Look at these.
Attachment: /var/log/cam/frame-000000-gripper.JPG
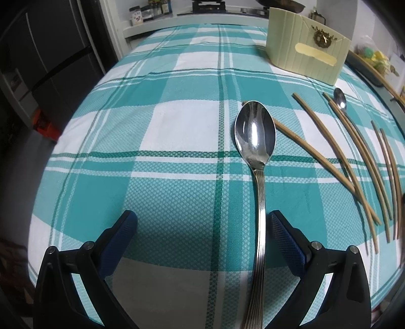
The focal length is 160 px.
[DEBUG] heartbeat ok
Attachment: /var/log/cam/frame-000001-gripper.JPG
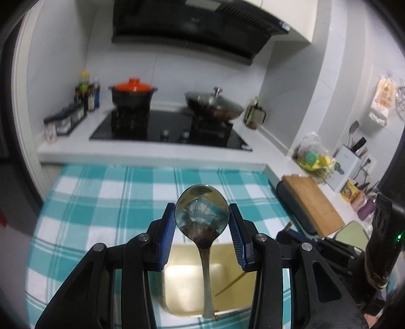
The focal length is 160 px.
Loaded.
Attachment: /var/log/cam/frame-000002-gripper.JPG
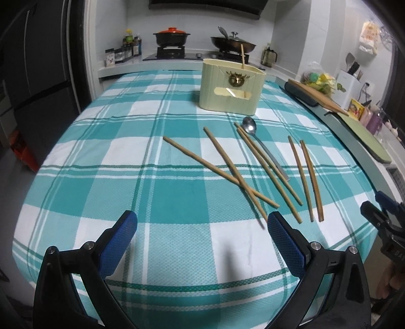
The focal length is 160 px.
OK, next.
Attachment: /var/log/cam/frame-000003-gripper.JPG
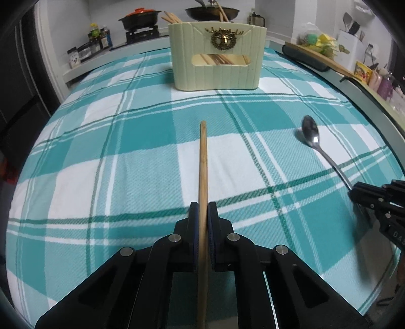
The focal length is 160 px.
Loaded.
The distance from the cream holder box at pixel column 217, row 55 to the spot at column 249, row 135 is 14.1 cm.
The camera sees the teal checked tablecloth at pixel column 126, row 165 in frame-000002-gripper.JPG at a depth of 23.3 cm.
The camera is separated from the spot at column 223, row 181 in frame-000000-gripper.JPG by 12.4 cm.
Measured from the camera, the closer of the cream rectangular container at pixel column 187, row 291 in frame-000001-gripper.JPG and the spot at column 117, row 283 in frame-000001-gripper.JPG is the spot at column 117, row 283 in frame-000001-gripper.JPG.
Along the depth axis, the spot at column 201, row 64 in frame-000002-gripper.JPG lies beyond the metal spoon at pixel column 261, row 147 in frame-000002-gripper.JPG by 37.9 cm.
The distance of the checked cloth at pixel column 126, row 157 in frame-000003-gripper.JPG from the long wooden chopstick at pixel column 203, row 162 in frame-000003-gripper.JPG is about 8.6 cm.
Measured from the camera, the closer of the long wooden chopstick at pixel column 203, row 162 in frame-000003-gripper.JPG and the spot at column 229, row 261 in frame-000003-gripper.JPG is the spot at column 229, row 261 in frame-000003-gripper.JPG.
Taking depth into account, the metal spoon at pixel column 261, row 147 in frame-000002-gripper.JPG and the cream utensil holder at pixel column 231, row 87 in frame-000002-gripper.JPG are 16.5 cm apart.
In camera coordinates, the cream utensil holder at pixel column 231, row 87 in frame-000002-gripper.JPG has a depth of 33.9 cm.
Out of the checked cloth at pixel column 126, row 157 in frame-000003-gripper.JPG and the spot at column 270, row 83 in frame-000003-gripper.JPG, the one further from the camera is the spot at column 270, row 83 in frame-000003-gripper.JPG.
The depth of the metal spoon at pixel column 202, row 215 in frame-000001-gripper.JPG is 10.7 cm.
